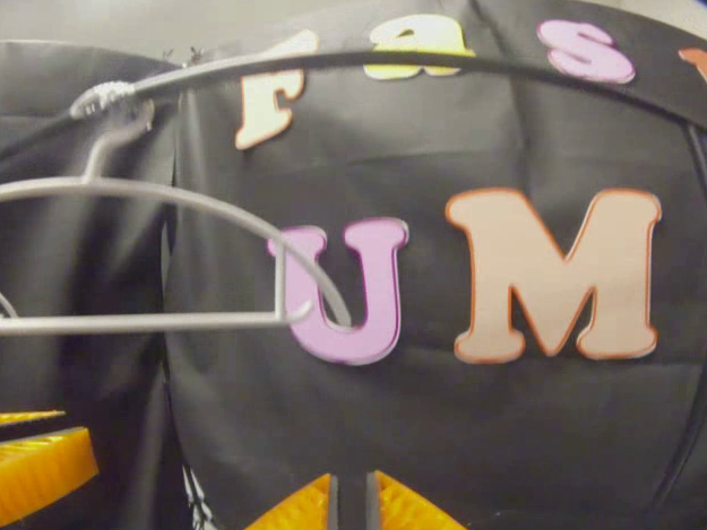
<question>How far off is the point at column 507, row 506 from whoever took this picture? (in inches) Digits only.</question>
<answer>18.0</answer>
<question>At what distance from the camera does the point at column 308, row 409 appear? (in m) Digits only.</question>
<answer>0.644</answer>
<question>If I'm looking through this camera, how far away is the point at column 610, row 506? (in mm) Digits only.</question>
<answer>372</answer>
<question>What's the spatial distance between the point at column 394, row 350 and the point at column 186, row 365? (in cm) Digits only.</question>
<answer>49.2</answer>
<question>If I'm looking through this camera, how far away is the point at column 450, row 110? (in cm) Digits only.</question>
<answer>57.3</answer>
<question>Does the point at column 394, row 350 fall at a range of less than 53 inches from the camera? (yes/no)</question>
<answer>yes</answer>
